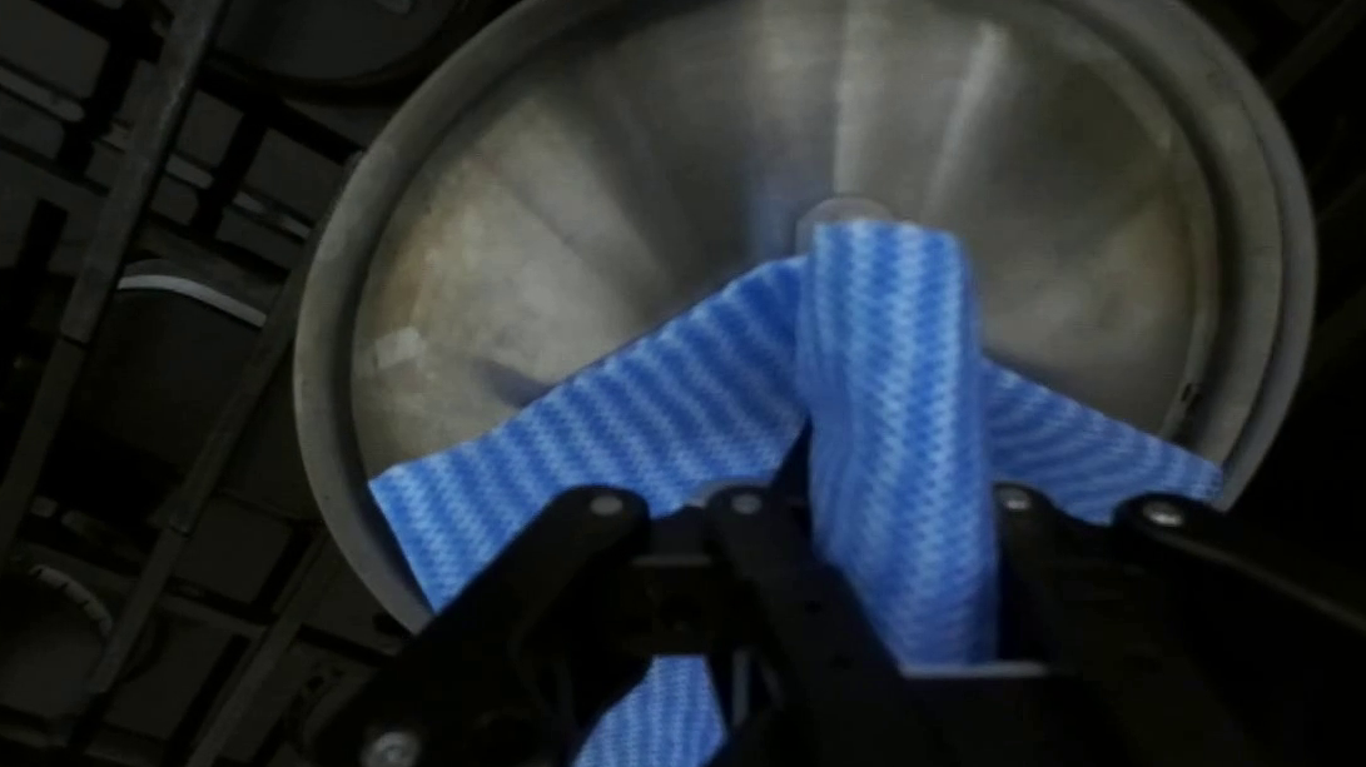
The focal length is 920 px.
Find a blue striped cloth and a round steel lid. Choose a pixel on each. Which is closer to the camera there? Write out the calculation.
Blue striped cloth: at (895, 362), depth ≈ 13.1 cm
Round steel lid: at (634, 262), depth ≈ 19.2 cm
Compare the depths: 13.1 < 19.2
Closer: blue striped cloth
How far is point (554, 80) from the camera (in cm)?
17.9
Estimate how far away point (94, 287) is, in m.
0.272
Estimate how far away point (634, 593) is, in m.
0.116
